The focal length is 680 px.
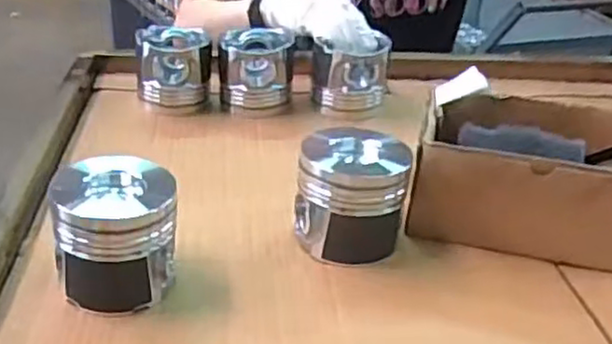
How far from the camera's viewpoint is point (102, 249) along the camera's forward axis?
48.4 cm

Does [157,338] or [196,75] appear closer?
[157,338]

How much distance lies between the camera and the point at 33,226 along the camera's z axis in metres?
0.587

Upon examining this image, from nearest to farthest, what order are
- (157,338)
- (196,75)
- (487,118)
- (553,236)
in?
(157,338)
(553,236)
(487,118)
(196,75)

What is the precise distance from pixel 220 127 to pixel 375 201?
0.309m

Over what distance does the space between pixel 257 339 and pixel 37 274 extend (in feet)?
0.626

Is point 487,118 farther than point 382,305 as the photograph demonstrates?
Yes

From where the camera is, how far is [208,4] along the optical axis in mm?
1047

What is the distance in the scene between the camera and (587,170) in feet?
1.851

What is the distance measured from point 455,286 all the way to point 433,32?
66.7 cm

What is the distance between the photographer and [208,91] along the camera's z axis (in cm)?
86.9

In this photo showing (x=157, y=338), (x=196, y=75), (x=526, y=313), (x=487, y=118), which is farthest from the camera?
(x=196, y=75)

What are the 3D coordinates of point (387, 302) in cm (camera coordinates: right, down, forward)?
(6.3, 10.2, 53.3)

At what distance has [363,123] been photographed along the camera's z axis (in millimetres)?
896

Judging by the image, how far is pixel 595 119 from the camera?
0.690 metres

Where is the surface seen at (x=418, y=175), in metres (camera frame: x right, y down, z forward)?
(0.096, 0.004, 0.598)

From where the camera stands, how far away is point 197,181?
2.277 ft

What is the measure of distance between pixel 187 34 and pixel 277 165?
0.246 meters

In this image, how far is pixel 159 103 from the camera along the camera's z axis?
0.857m

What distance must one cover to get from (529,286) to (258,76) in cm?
41.0

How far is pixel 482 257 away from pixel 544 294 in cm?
6.4

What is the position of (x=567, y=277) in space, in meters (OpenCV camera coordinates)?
(0.220, 0.090, 0.595)

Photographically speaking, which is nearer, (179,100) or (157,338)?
(157,338)
